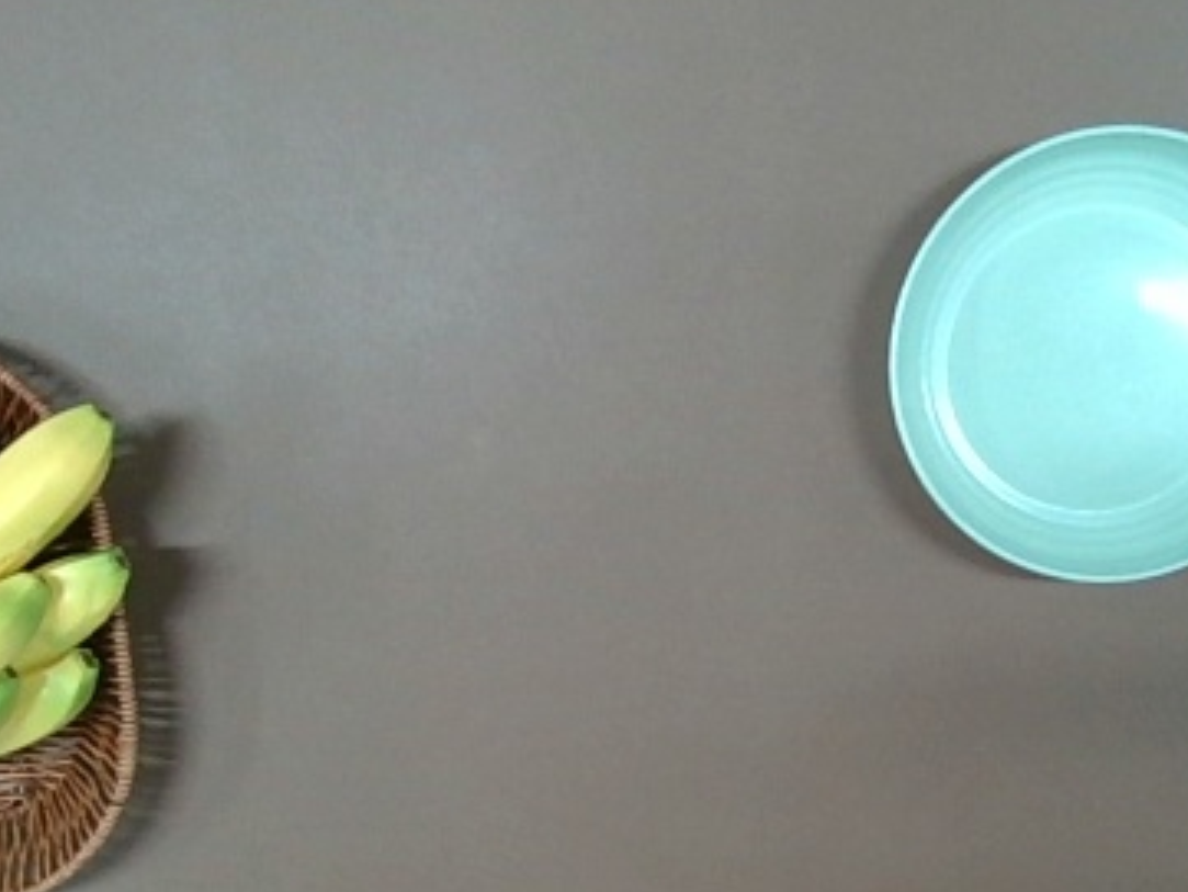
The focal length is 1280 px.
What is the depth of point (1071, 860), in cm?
63.3
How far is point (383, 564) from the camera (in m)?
0.611
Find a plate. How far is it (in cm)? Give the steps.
Pixel: (1117, 324)
Endpoints: (1113, 126), (1113, 580)
Span in pixels = 580 - 126 = 454 px
True span: about 20.0 cm
Distance from the camera = focal length * true span / span in pixels = 1280 * 20.0 / 454 = 56.4 cm
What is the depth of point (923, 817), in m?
0.630
